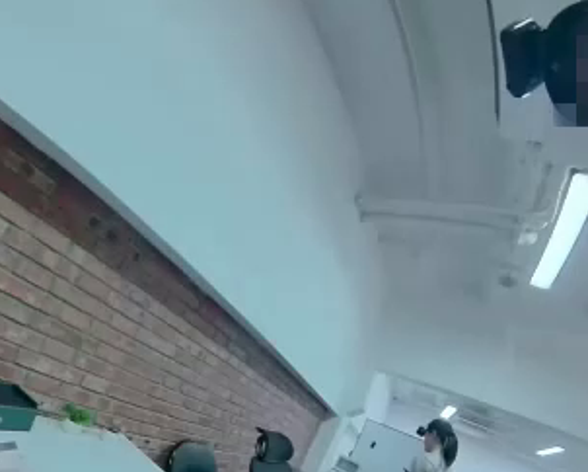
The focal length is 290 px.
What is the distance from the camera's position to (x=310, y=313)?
6.426 ft

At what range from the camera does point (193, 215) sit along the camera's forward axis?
101.7 centimetres

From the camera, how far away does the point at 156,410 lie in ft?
3.313

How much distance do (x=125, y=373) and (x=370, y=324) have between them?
10.257ft

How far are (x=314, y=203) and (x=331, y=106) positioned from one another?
711 mm

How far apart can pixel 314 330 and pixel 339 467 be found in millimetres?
3181

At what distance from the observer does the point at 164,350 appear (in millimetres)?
1065

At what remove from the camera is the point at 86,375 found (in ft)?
2.425

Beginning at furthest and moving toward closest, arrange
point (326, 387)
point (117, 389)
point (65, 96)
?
point (326, 387) > point (117, 389) > point (65, 96)

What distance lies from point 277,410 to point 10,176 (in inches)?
87.38

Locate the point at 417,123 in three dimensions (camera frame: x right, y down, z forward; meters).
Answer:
(0.882, -0.803, 2.240)

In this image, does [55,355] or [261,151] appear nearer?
[55,355]

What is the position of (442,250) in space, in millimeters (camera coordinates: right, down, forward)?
(1494, 81, 3112)

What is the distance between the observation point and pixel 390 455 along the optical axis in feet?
12.382

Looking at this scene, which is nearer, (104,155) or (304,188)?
(104,155)

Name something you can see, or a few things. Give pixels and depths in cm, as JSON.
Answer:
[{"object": "calculator", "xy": [6, 471], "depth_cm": 23.8}]

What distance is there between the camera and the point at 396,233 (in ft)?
10.456

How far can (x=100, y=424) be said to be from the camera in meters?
0.760
